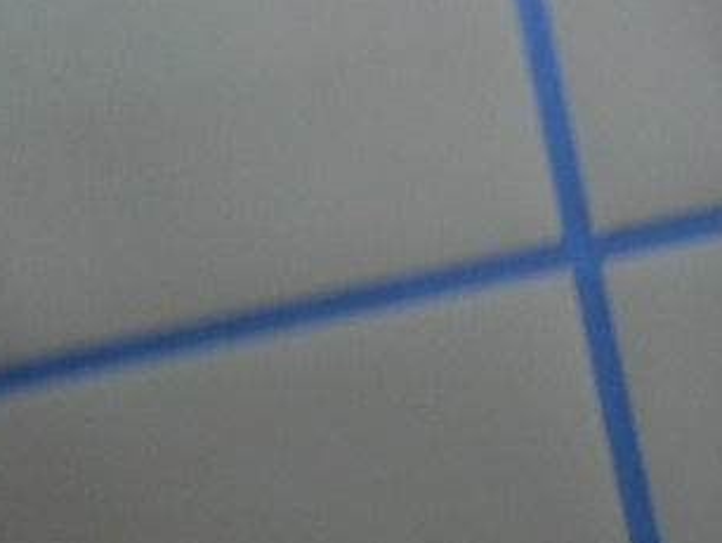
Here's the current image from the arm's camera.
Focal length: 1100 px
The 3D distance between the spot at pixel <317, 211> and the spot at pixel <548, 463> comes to 0.114 m.
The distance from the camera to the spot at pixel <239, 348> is 0.374 m.
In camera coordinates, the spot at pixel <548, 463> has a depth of 0.359 m.
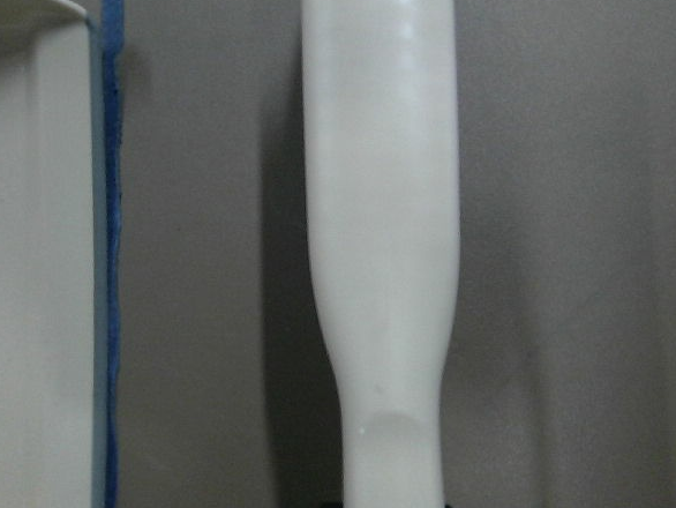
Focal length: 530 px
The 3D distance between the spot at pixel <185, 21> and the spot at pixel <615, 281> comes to 0.204 m.
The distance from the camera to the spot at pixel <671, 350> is 0.210 m.
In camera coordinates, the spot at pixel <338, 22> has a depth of 0.135 m.
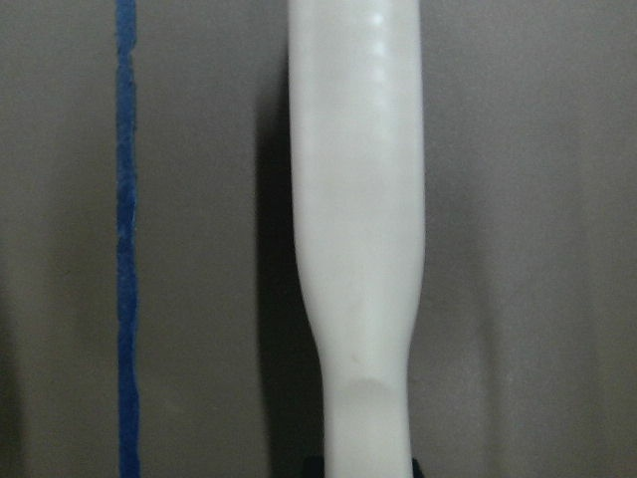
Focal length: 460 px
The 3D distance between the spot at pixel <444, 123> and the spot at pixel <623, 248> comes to 0.099 m.
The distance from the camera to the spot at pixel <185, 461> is 0.213 m.
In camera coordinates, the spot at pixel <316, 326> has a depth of 0.129 m.
